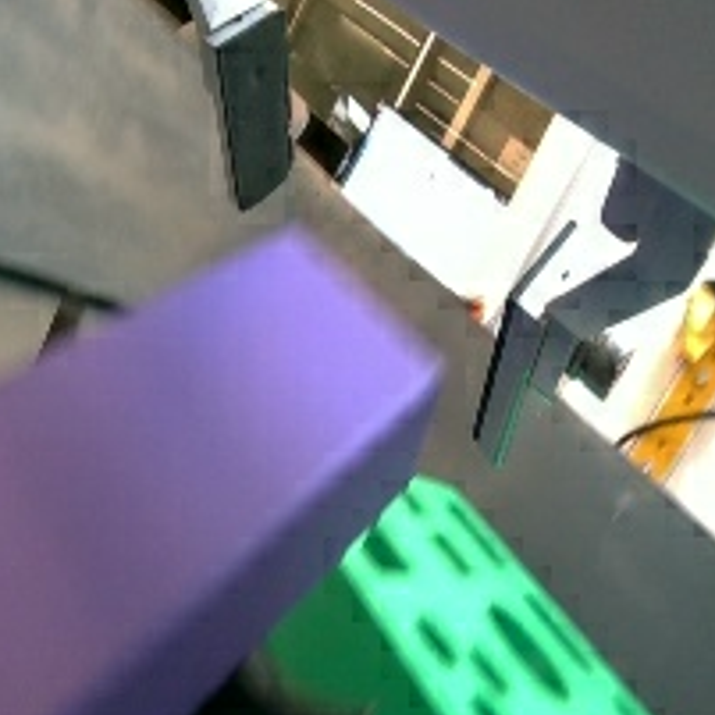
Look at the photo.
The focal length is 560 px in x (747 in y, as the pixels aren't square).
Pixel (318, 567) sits 5.0 in from the camera.
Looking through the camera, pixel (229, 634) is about 4.2 in away.
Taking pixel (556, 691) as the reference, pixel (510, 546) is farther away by 8.3 in.
